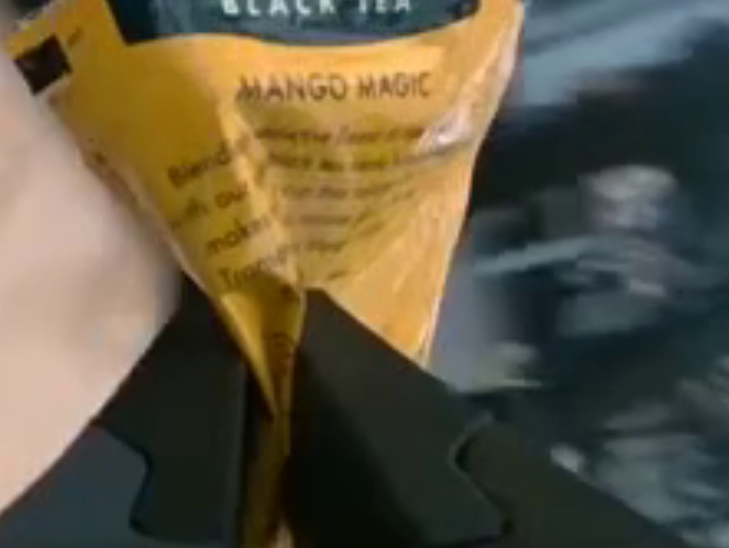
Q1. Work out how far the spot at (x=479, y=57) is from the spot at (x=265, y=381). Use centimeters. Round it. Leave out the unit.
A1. 4

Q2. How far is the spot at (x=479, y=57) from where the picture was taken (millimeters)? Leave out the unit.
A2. 113

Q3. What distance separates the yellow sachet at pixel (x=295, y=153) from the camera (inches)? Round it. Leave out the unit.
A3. 4

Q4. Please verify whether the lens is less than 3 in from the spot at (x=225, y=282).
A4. no

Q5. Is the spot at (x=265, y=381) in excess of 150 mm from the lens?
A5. no

